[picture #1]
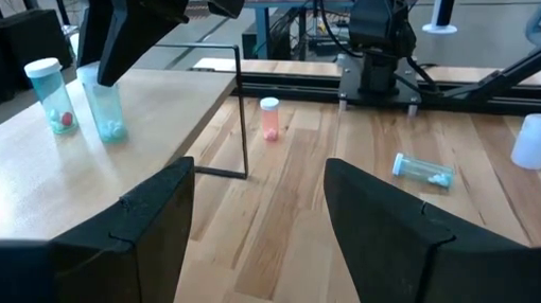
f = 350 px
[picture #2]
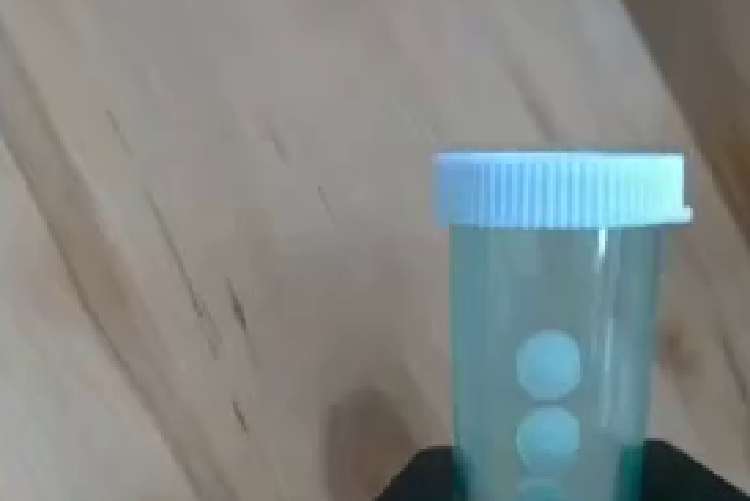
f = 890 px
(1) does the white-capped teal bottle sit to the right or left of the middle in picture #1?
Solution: left
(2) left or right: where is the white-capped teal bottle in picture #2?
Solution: right
